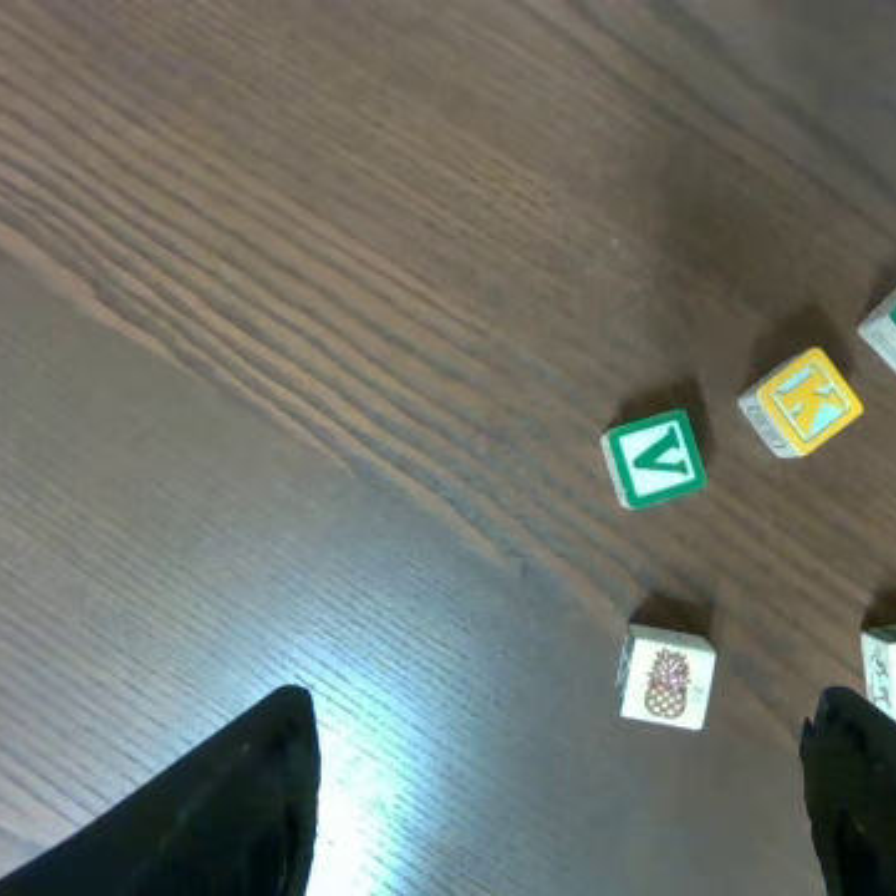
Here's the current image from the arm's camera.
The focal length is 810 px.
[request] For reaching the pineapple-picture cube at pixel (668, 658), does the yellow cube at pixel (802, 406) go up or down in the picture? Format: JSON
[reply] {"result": "down"}
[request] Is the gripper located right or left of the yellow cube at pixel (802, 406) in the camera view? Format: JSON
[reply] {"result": "left"}
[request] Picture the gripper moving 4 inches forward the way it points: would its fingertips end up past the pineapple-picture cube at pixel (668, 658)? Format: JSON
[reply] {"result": false}
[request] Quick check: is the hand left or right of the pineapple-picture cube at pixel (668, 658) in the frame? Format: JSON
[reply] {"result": "left"}
